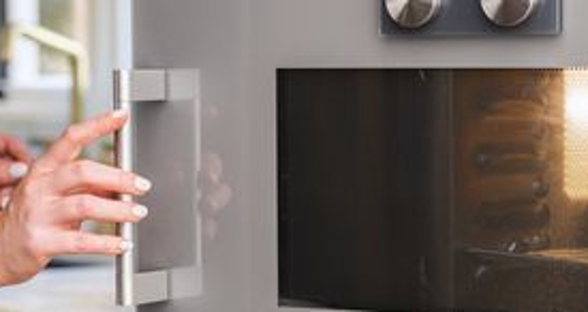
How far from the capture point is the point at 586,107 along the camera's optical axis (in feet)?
3.56

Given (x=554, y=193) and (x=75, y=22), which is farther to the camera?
(x=75, y=22)

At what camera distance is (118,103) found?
3.83 feet

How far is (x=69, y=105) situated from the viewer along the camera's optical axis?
2917 mm

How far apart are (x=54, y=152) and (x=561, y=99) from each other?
1.12 ft

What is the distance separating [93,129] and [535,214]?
1.01ft

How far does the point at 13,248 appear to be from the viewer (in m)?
1.09

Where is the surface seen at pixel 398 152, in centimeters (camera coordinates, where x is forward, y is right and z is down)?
(117, 8, 0)

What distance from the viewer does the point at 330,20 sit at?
1170mm

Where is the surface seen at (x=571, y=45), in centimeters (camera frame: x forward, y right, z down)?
(109, 19, -7)

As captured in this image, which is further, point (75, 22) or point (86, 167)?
point (75, 22)

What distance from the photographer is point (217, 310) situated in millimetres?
1224

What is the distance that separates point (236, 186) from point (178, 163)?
0.05 m

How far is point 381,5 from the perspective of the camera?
115 cm

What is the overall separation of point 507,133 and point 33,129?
1934 millimetres

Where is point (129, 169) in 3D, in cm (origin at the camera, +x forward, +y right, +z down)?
(116, -12, 1)

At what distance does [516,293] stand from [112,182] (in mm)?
291

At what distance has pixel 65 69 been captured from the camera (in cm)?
310

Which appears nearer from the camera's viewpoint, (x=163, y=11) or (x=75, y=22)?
(x=163, y=11)

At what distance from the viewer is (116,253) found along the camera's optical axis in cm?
113

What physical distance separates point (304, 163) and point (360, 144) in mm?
46
